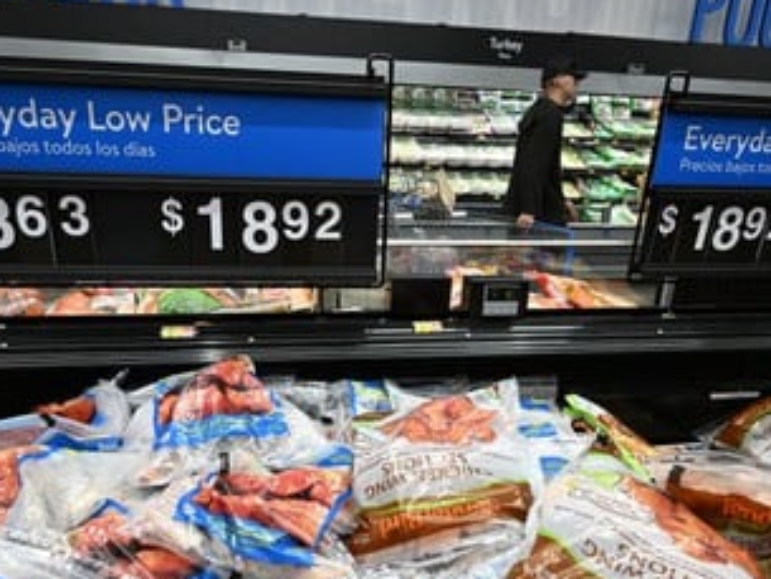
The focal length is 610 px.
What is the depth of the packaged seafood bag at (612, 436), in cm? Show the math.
Opposite edges: (564, 395), (654, 465)
Physical span ≈ 22.0 cm
Apparent span = √((654 - 564)² + (465 - 395)²) = 114 px
Depth = focal length · physical span / apparent span = 610 · 22.0 / 114 = 117.7 cm
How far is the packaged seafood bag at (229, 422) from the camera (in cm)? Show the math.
Opposite edges: (126, 448), (310, 417)
Physical span ≈ 32.4 cm
Apparent span = √((310 - 126)² + (448 - 417)²) = 187 px
Depth = focal length · physical span / apparent span = 610 · 32.4 / 187 = 105.7 cm
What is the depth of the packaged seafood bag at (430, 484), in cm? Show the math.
Opposite edges: (352, 473), (539, 473)
Physical span ≈ 28.1 cm
Apparent span = 539 - 352 = 187 px
Depth = focal length · physical span / apparent span = 610 · 28.1 / 187 = 91.7 cm
